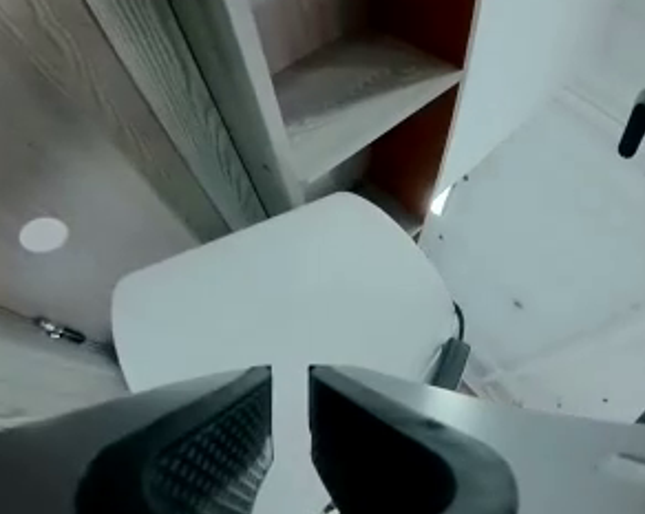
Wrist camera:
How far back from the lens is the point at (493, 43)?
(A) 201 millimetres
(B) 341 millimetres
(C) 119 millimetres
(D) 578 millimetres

D

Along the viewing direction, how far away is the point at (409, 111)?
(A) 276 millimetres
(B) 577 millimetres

A

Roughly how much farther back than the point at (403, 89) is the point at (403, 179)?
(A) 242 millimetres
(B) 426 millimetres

A

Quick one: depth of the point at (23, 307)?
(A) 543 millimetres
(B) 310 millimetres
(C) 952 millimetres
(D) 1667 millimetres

B

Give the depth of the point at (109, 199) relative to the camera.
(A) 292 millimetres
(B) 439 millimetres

A

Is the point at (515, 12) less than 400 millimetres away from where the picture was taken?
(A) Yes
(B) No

B

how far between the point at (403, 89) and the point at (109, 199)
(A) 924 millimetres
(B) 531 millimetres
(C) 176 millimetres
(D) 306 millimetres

D

